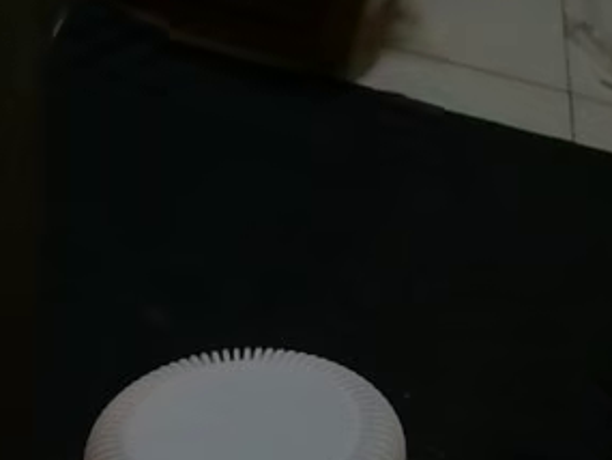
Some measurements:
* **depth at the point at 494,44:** 102.9 centimetres
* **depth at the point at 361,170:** 85.5 centimetres
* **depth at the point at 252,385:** 8.0 centimetres
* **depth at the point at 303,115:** 88.5 centimetres
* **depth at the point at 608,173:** 93.3 centimetres
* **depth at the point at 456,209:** 85.2 centimetres
